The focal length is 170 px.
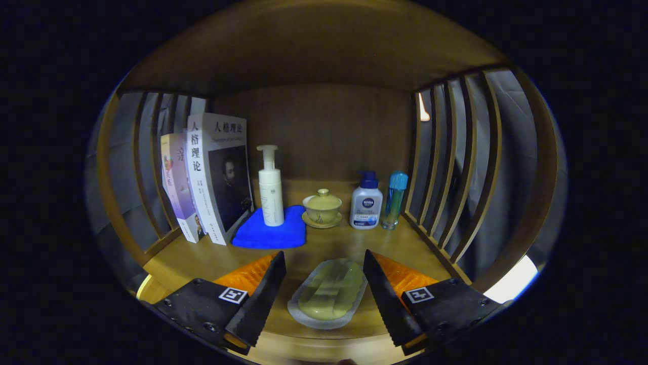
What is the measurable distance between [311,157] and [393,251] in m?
0.285

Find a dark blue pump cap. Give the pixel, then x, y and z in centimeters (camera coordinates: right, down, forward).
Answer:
(369, 182), at (7.7, -1.4, 30.3)

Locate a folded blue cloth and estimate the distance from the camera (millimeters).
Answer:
[271, 234], 271 millimeters

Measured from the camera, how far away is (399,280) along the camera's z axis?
0.288ft

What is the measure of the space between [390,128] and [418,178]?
157mm

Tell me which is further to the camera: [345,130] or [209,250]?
[345,130]

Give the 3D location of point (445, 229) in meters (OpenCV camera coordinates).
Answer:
(0.198, 0.079, 0.222)

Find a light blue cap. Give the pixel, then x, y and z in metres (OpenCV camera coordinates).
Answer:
(398,181), at (0.131, -0.016, 0.292)

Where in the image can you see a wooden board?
(314,50)

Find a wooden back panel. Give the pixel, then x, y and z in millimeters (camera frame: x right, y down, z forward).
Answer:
(324, 132), at (-10, -149, 356)

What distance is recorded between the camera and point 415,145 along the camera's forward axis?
1.101 feet

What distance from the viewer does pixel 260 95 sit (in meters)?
0.317

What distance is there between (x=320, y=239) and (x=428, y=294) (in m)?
0.257

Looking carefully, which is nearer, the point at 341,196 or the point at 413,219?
the point at 413,219

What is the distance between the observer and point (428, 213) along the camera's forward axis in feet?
1.006

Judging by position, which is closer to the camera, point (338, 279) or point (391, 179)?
point (338, 279)

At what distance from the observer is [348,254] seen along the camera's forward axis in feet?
0.844

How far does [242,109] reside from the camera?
0.327m

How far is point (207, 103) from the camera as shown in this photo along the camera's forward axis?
0.290m

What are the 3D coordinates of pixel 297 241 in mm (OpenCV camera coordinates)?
(-54, 102, 271)

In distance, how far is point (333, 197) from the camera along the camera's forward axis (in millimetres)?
345

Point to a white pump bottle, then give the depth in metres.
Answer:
(271,190), 0.292 metres

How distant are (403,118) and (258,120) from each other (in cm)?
34.9
